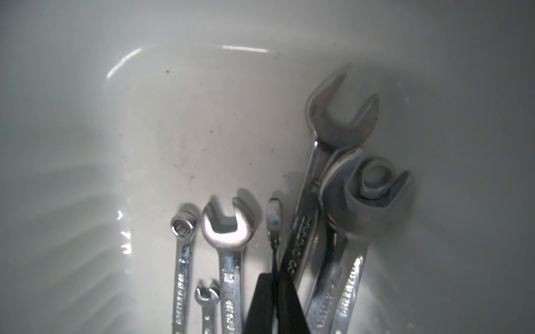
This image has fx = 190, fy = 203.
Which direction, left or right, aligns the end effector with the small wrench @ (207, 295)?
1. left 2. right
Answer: 1
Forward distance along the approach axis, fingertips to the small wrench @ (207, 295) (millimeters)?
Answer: 7 mm.
